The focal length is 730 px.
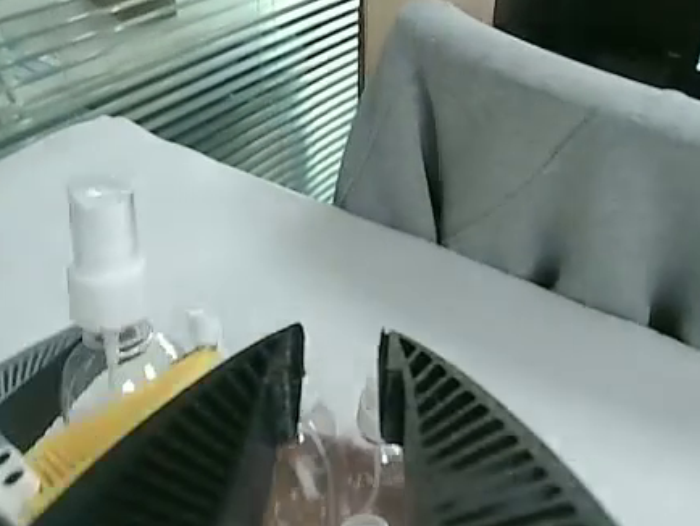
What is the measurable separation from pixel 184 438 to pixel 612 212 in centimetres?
43.8

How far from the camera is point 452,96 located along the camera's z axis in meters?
0.524

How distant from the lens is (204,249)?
2.099 ft

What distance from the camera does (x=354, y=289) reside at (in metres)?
0.594

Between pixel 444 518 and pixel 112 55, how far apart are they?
0.923 m

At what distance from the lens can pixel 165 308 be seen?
0.579 metres

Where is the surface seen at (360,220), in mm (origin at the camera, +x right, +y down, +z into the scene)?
(10, -39, 666)

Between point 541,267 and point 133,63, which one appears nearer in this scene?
point 541,267

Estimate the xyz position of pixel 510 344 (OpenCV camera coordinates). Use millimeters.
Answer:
(117, 59, 540)

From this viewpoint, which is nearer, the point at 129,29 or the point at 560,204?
the point at 560,204

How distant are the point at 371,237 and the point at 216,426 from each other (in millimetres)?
545

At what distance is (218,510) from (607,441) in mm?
428

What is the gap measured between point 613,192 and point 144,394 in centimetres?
35.6

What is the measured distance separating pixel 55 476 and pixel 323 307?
37.9 cm

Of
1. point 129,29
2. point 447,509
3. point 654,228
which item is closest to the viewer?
point 447,509

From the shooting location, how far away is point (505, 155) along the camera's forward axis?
0.519 m

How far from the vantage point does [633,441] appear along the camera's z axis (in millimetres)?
470

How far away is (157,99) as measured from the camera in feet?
3.248

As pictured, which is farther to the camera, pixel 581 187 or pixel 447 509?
pixel 581 187

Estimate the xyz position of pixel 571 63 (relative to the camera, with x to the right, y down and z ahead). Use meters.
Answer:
(0.144, -0.130, 0.473)

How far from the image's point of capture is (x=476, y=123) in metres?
0.522

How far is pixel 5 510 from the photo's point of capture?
0.193 meters

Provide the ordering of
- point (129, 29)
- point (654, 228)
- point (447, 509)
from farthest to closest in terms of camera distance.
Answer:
point (129, 29) > point (654, 228) > point (447, 509)
